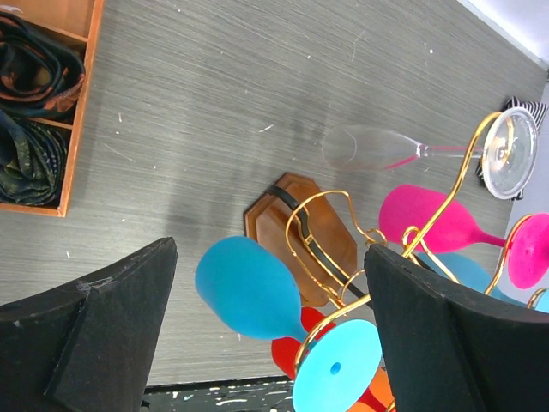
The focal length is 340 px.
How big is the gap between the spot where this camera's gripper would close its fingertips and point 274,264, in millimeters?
154

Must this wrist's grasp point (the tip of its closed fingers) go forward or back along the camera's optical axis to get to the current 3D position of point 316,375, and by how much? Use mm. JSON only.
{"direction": "forward", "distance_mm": 60}

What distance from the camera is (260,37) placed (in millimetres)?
443

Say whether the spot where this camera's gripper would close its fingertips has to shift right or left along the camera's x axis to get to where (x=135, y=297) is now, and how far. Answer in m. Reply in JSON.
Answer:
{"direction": "left", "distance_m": 0.042}

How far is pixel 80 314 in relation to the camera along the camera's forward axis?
75 mm

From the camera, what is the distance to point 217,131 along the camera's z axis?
43.6 centimetres

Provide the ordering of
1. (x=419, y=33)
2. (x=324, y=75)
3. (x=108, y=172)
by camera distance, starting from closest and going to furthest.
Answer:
1. (x=108, y=172)
2. (x=324, y=75)
3. (x=419, y=33)

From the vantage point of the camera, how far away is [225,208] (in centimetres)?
45.7

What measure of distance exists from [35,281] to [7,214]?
80mm

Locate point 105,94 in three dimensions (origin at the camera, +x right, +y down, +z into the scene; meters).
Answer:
(-0.189, -0.125, 0.370)

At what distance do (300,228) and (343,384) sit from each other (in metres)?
0.262

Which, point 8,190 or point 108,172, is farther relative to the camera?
point 108,172

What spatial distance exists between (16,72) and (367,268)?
345 millimetres

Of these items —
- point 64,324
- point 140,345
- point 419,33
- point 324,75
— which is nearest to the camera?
point 64,324

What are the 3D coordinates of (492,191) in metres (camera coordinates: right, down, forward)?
(0.165, -0.012, 0.251)

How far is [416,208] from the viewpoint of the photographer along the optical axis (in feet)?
1.335

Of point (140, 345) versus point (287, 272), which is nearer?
point (140, 345)

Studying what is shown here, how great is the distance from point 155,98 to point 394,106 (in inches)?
15.28

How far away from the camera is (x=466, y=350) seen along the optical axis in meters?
0.073

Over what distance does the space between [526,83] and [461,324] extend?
896 mm

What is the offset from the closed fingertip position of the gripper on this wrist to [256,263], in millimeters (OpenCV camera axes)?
(-13, 33, 146)

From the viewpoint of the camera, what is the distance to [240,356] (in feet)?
1.654

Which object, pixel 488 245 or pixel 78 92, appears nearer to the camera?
pixel 78 92

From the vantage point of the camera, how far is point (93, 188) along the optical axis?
379 mm

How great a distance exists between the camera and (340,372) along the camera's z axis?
0.224 metres

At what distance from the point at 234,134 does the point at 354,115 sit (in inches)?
8.12

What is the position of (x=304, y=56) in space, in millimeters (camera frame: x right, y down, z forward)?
(42, -215, 477)
